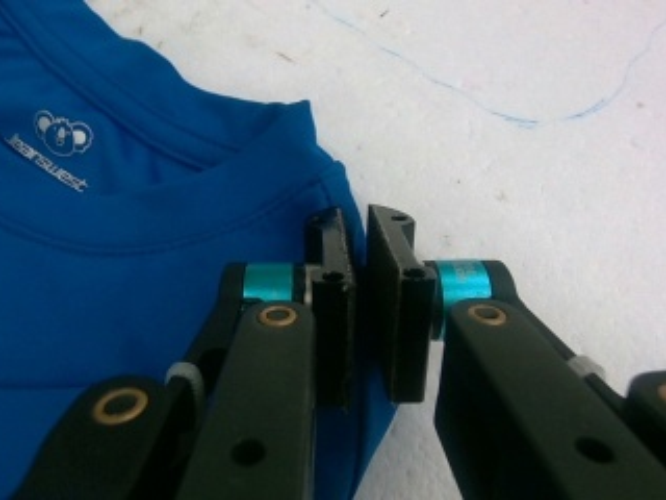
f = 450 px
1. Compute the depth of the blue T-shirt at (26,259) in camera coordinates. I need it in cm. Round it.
Approximately 10cm.
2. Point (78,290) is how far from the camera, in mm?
It's roughly 102mm from the lens.
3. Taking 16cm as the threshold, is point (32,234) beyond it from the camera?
no
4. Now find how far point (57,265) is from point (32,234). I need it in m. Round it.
Straight line: 0.01m.
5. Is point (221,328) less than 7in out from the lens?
yes
